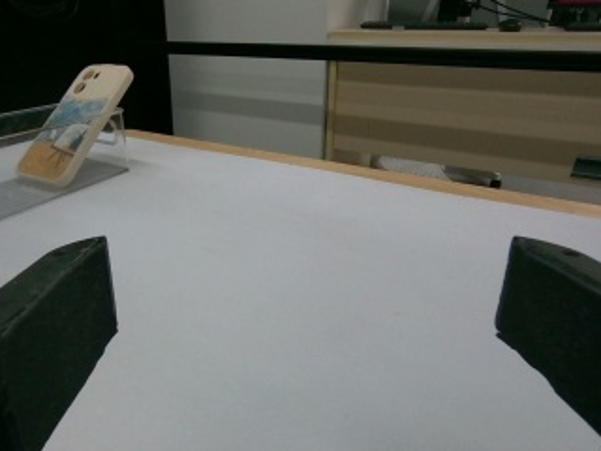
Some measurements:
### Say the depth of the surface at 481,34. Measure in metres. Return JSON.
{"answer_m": 1.25}

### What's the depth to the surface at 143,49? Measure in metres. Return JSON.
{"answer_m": 1.44}

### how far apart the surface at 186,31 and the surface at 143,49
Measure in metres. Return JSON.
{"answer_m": 0.26}

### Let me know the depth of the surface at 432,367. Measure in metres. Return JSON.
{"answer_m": 0.22}

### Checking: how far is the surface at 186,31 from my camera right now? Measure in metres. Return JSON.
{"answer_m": 1.62}

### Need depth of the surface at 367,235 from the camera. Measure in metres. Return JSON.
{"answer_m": 0.35}

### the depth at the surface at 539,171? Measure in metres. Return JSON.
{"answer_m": 1.36}

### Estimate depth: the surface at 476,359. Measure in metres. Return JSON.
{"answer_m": 0.23}

